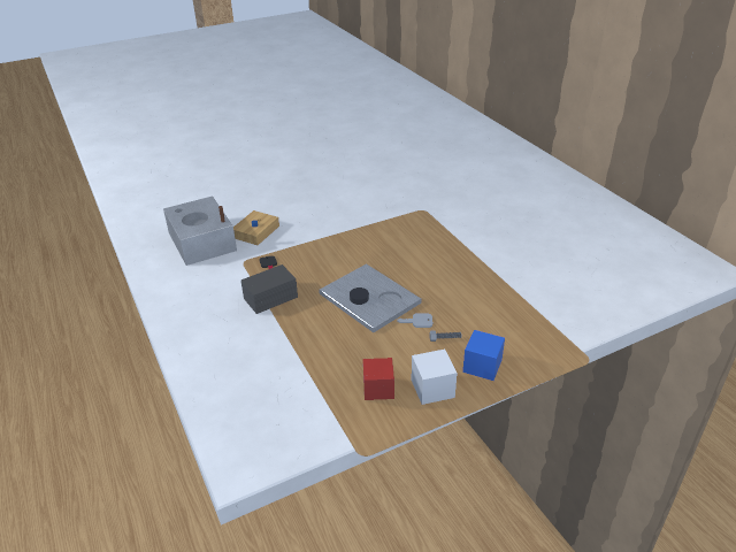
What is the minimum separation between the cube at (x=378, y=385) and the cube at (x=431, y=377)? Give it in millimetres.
23
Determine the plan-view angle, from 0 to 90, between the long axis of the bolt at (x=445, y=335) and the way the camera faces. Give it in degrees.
88
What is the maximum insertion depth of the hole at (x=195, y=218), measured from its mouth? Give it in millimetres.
13
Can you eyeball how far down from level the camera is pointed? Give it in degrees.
37
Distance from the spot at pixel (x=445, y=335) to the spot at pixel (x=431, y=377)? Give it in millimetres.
116
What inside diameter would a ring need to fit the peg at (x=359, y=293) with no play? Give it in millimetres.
27
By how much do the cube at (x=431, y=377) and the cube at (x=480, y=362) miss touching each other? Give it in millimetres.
24
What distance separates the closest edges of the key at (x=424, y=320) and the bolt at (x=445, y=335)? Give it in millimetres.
17
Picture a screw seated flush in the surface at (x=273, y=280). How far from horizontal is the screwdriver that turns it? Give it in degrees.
89
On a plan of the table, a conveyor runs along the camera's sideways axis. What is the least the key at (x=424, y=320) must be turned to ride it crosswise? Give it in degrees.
88
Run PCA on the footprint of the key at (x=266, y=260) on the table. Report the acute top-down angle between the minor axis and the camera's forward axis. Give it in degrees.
72
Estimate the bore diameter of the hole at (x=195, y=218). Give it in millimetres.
41
